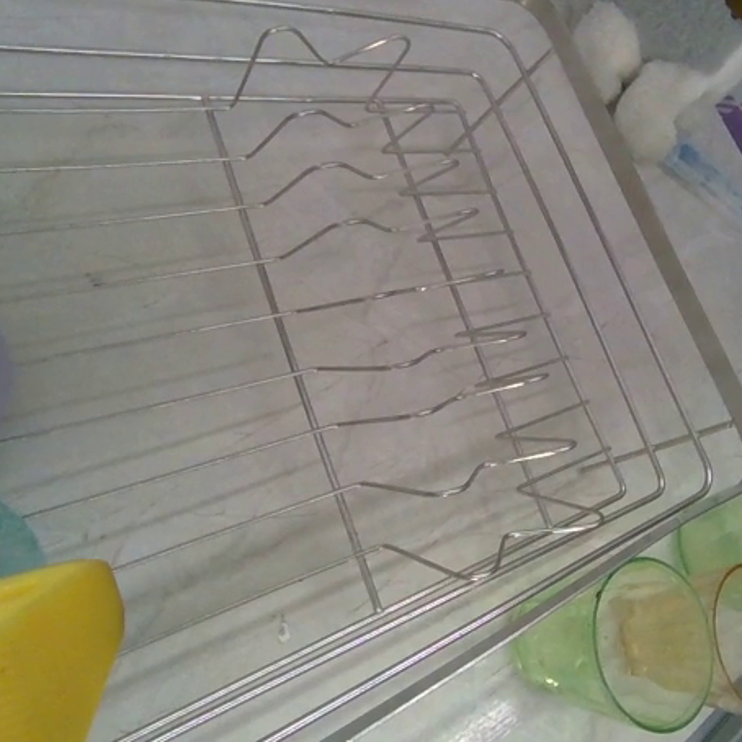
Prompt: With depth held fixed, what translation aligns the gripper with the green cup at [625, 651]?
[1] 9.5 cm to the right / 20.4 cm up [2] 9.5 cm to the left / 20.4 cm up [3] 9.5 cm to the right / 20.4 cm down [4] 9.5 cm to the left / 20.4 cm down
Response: 3

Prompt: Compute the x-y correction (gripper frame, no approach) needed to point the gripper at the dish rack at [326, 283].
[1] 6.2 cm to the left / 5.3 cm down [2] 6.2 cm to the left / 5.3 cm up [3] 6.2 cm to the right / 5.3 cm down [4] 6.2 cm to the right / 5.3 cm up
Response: 1

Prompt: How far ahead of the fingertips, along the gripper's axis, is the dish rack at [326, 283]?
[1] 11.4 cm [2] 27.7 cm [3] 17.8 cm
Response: 2

